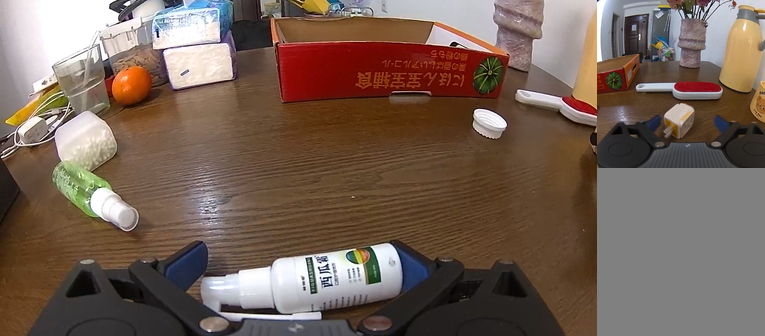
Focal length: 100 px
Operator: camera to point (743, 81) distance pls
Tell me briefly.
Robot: Point (743, 81) has a depth from the camera of 26.3 cm.
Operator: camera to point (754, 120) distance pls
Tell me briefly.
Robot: Point (754, 120) has a depth from the camera of 16.5 cm.
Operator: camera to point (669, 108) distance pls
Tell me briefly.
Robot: Point (669, 108) has a depth from the camera of 20.2 cm.
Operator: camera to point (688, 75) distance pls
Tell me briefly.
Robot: Point (688, 75) has a depth from the camera of 37.5 cm.
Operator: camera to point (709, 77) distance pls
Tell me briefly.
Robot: Point (709, 77) has a depth from the camera of 37.6 cm.
